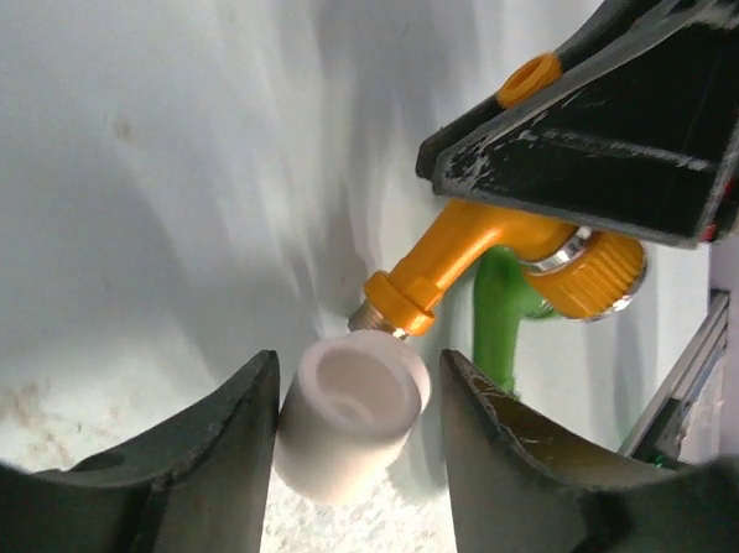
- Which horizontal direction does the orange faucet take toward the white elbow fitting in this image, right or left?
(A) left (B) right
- A
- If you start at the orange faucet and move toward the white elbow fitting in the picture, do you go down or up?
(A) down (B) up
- A
